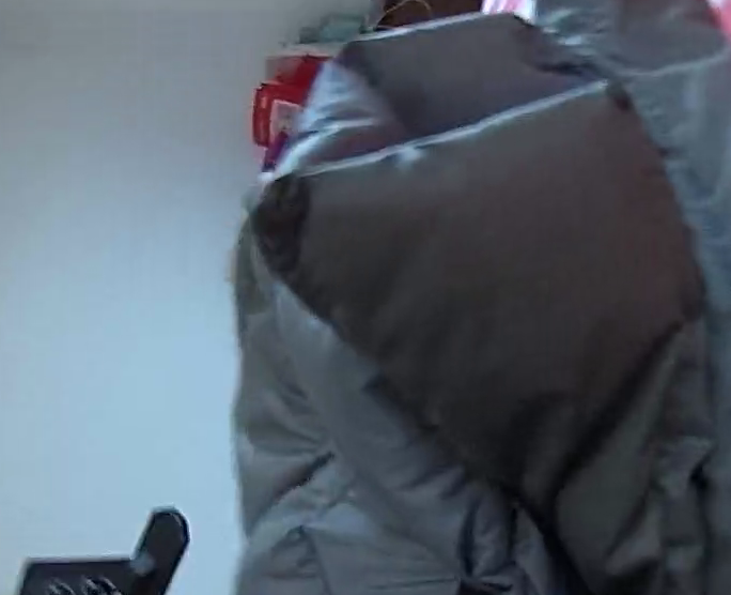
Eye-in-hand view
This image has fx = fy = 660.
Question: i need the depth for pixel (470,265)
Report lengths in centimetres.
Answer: About 9.0cm.

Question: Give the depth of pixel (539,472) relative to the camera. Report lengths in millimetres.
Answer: About 91mm.

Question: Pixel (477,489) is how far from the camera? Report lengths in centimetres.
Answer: About 9.6cm.

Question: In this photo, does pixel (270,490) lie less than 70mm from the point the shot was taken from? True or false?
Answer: False.

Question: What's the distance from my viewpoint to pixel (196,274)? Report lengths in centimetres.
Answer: About 221.4cm.

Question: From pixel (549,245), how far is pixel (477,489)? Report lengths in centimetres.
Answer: About 3.9cm.

